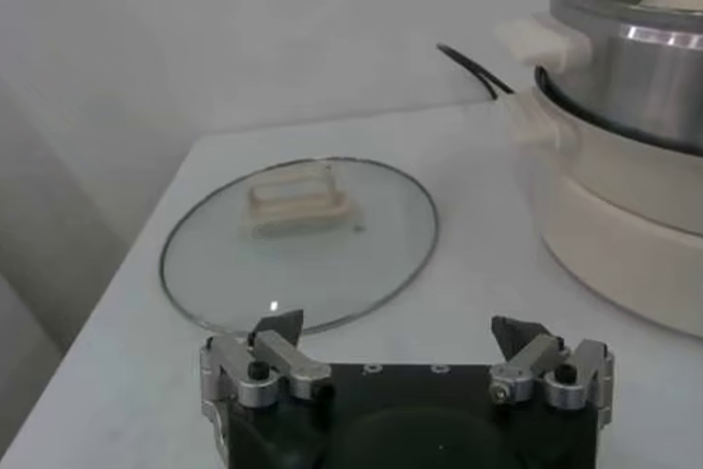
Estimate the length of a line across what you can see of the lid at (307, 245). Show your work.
Physical size ≈ 26.6 cm
Endpoints: (160, 268), (438, 225)
Apparent size = √((438 - 160)² + (268 - 225)²) = 281 px
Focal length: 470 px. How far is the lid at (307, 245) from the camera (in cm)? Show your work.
Distance = focal length × physical size / apparent size = 470 × 26.6 / 281 = 44.5 cm
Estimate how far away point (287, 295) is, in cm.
38.8
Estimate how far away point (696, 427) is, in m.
0.266
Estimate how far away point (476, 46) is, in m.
0.621
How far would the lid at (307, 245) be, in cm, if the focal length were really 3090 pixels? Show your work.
Distance = focal length × physical size / apparent size = 3090 × 26.6 / 281 = 292.5 cm
